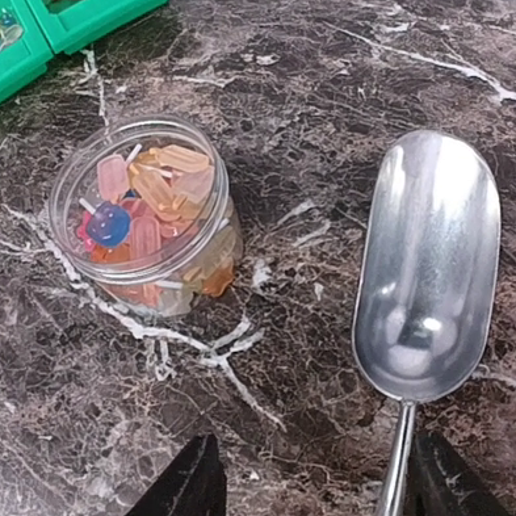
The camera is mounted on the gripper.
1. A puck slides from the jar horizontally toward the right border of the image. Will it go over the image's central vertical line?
yes
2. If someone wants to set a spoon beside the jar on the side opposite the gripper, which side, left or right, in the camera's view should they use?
left
